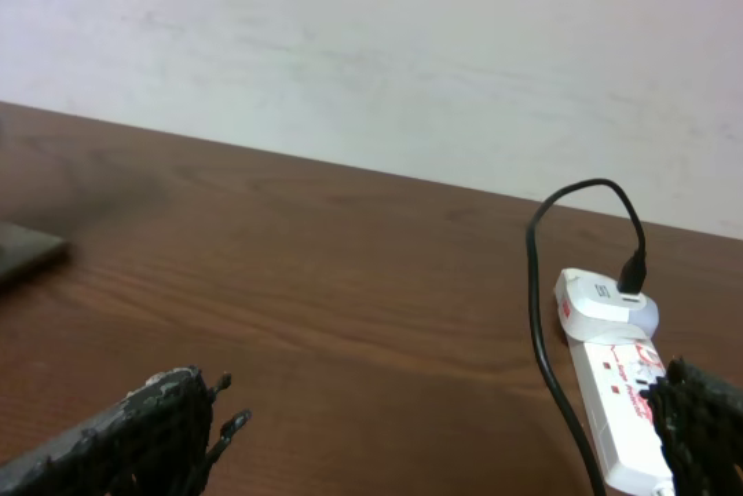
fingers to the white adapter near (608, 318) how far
28.8 cm
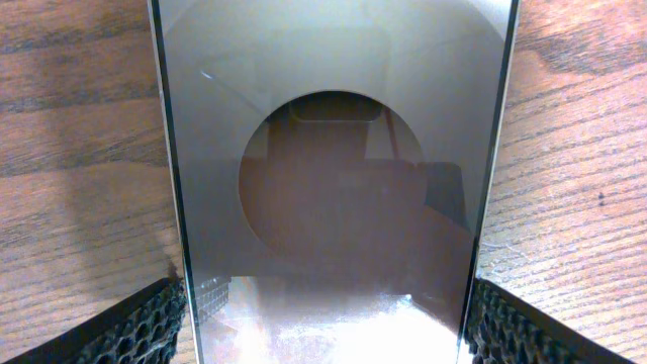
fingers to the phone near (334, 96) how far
5.7 cm
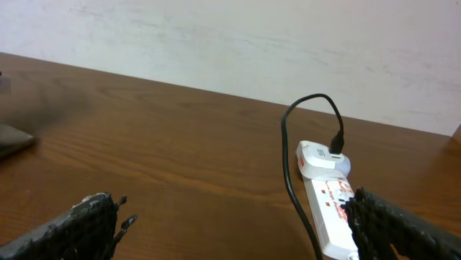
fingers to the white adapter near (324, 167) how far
28.8 cm
